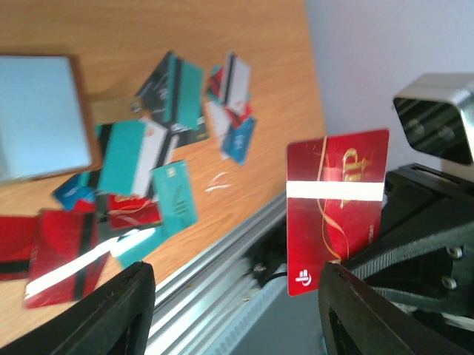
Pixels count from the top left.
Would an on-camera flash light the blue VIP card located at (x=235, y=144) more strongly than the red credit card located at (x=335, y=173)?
No

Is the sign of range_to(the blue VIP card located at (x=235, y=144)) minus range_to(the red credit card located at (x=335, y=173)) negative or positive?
Positive

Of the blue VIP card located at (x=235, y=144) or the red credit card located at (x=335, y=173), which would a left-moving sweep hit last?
The blue VIP card

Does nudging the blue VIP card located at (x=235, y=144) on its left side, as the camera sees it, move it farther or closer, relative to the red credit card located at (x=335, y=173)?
Closer

